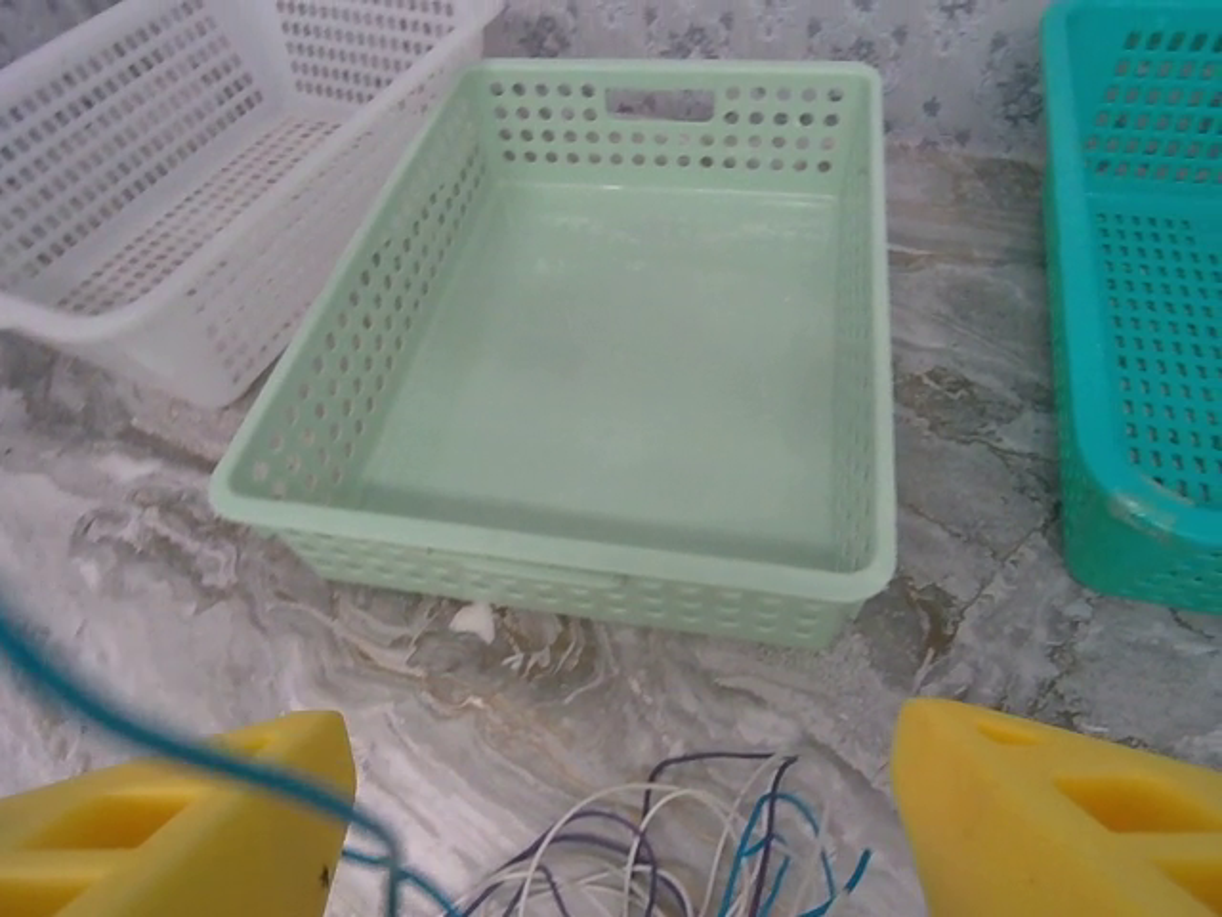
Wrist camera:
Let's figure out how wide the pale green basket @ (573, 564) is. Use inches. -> about 10.0 inches
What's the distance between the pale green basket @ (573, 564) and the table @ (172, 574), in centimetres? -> about 23.0 centimetres
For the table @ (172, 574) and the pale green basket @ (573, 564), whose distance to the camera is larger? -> the table
